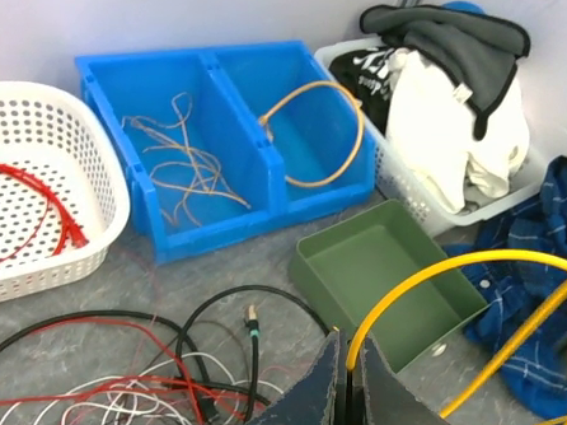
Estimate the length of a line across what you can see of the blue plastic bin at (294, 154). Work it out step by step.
True size ≈ 24.7 cm
Edge pixels: (206, 49), (262, 231)
Apparent size = √((262 − 206)² + (231 − 49)²) = 190 px
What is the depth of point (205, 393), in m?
0.50
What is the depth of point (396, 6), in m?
0.84
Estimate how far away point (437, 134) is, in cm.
69.3
